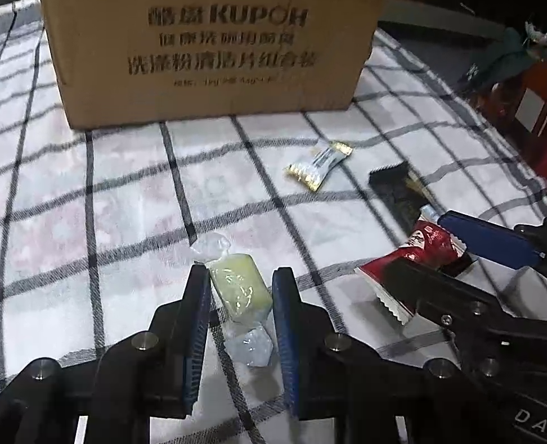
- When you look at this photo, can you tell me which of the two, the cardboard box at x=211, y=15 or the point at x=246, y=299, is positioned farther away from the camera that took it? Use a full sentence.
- In terms of distance to the camera, between the cardboard box at x=211, y=15 and the point at x=246, y=299 the larger belongs to the cardboard box at x=211, y=15.
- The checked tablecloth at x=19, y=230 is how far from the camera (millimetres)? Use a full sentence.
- From the look of it, the checked tablecloth at x=19, y=230 is 170 mm from the camera.
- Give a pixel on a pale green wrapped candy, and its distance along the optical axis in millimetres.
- x=238, y=294, 117 mm
